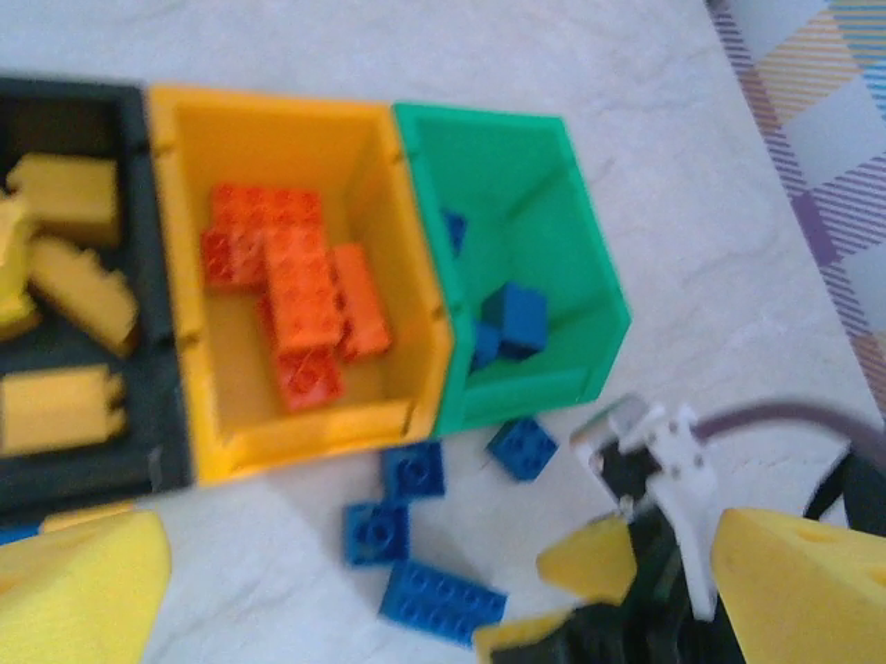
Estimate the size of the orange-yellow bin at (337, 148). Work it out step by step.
Real size: about 18.0 cm
Opposite edges: (281, 97), (330, 454)
Size in the image = sqrt((330 - 281)^2 + (454 - 97)^2) = 360 px
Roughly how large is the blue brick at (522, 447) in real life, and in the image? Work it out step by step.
Real size: about 3.4 cm
Opposite edges: (503, 428), (543, 468)
Size in the image = sqrt((543 - 503)^2 + (468 - 428)^2) = 57 px
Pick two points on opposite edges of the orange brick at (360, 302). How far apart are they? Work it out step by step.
Real size: about 6.5 cm
Opposite edges: (356, 244), (365, 356)
Size in the image = sqrt((365 - 356)^2 + (356 - 244)^2) = 112 px
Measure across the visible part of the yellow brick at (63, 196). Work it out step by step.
Real size: about 3.8 cm
Opposite edges: (61, 235), (67, 157)
Size in the image = sqrt((67 - 61)^2 + (235 - 157)^2) = 78 px
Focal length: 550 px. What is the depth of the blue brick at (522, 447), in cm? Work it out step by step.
Distance from the camera = focal length * real size / size in the image = 550 * 3.4 / 57 = 32.8 cm
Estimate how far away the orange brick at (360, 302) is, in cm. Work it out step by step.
Distance from the camera = focal length * real size / size in the image = 550 * 6.5 / 112 = 31.9 cm
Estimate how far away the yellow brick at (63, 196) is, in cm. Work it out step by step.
Distance from the camera = focal length * real size / size in the image = 550 * 3.8 / 78 = 26.8 cm
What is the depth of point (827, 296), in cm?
55.3
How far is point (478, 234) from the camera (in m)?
0.392
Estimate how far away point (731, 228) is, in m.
0.520
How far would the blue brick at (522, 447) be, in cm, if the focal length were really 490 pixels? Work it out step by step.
Distance from the camera = focal length * real size / size in the image = 490 * 3.4 / 57 = 29.2 cm
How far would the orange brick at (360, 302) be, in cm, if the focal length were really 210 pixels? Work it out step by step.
Distance from the camera = focal length * real size / size in the image = 210 * 6.5 / 112 = 12.2 cm
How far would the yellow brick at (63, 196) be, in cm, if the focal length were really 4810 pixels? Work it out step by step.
Distance from the camera = focal length * real size / size in the image = 4810 * 3.8 / 78 = 234.3 cm
